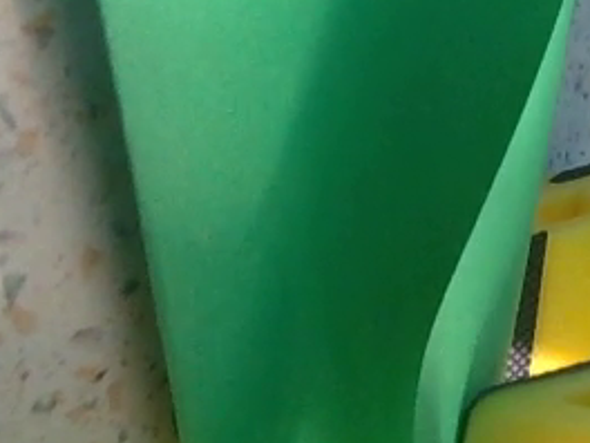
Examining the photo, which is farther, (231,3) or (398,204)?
(398,204)

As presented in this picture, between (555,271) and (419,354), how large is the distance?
31 millimetres

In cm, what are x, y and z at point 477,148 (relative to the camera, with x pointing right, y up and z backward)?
(2.4, 0.9, -11.1)

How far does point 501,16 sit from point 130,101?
0.175 feet

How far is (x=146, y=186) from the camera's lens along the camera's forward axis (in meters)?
0.079

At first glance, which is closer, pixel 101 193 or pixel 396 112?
pixel 101 193

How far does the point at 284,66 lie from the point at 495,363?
0.151 feet

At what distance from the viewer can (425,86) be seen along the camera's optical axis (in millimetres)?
107

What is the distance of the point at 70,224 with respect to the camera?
0.078 meters

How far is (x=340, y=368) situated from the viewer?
0.358ft

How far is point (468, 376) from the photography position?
3.90 inches

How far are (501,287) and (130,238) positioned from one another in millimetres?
44

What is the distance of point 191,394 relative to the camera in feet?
0.293

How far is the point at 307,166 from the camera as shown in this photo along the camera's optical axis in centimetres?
9.6

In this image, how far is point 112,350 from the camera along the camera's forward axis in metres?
0.085

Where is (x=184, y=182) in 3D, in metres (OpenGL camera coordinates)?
(-0.010, 0.004, -0.083)

